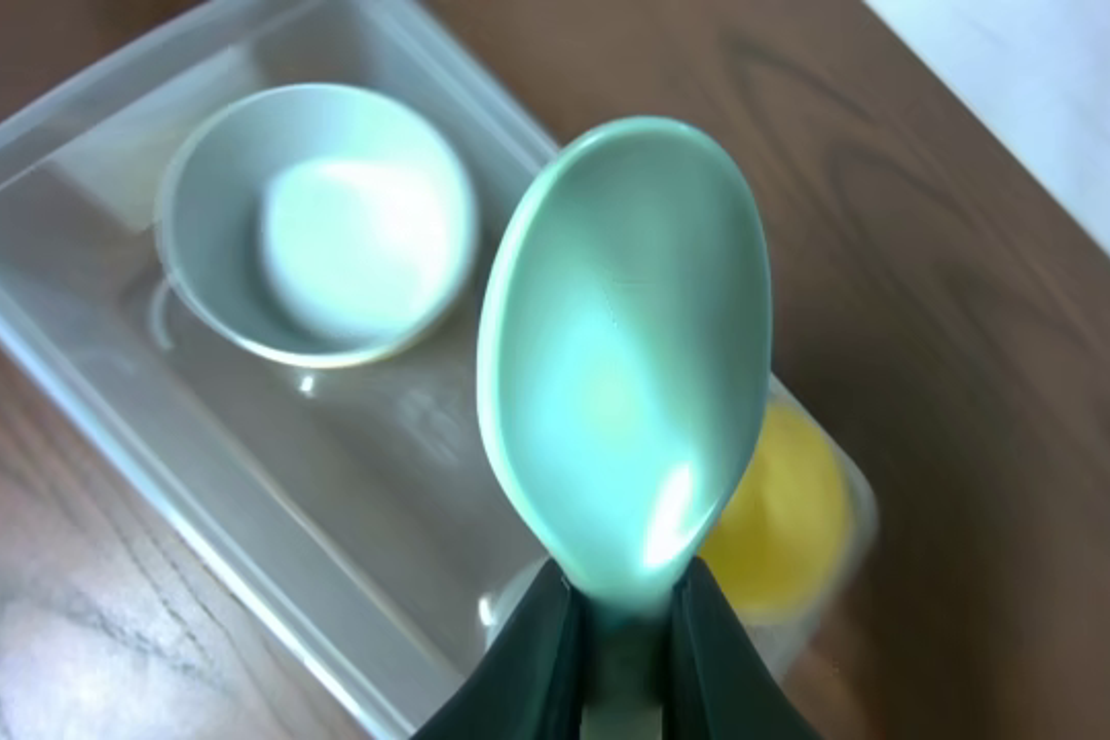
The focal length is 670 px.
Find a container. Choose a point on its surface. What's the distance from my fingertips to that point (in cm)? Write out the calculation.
Where the fingertips would meet: at (615, 612), depth ≈ 9.5 cm
Container: at (309, 469), depth ≈ 31.2 cm
Ahead = object depth - fingertip depth = 31.2 - 9.5 = 21.7 cm
Right of the fingertips ≈ -14.4 cm
Down from the fingertips ≈ 1.3 cm
Straight-line distance = √(ahead² + right² + down²) = √(21.7² + (-14.4)² + 1.3²) = 26.1 cm
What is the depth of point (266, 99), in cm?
27.3
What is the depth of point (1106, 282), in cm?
43.6
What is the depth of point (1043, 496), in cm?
39.2
